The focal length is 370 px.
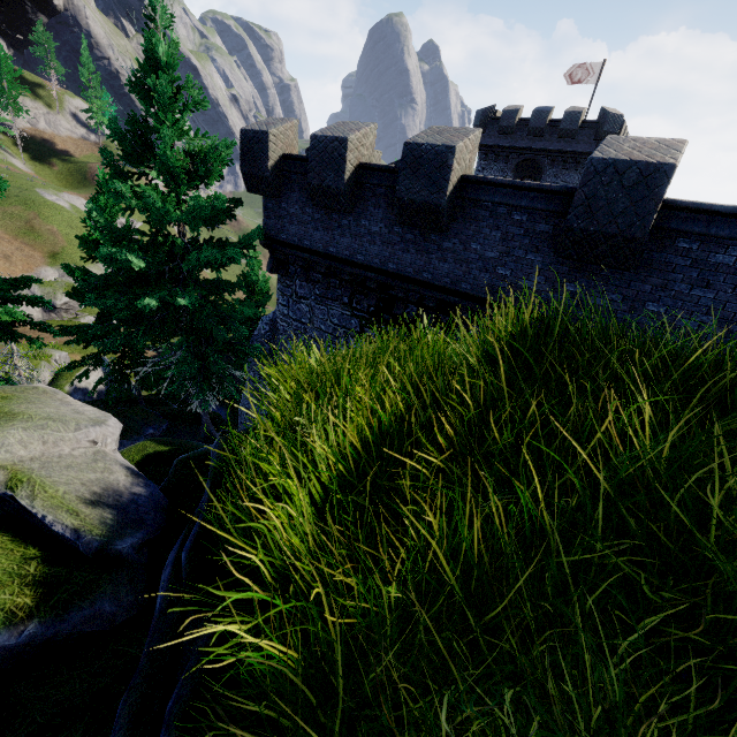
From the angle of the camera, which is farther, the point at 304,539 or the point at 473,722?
the point at 304,539

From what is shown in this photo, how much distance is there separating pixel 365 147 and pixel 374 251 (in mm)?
2708

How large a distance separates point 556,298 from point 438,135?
4.67 meters

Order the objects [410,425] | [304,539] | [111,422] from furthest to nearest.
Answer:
[111,422] > [410,425] > [304,539]

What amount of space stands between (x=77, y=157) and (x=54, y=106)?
38.2 feet

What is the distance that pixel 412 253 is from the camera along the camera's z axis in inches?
388

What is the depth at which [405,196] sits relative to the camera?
8.92 metres

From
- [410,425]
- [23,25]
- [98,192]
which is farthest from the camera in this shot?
[23,25]

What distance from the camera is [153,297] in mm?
9906

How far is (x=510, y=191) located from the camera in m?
8.09

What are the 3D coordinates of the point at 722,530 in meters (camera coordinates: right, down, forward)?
(1.25, 0.57, 1.31)

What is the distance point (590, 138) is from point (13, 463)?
38.6 m

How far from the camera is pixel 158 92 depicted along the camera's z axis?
30.5ft

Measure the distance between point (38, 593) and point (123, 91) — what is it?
102389mm

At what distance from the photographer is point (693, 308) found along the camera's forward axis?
687 cm

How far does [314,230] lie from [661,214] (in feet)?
28.4

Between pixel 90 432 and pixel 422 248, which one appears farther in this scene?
pixel 422 248

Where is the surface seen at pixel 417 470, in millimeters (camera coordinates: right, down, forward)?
(318, 662, 2395)

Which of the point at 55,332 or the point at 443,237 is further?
the point at 55,332

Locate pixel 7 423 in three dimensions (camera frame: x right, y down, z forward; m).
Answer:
(-3.61, 0.55, 3.68)

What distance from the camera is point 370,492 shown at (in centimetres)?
239

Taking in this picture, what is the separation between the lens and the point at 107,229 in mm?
10492

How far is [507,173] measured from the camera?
33.9 metres
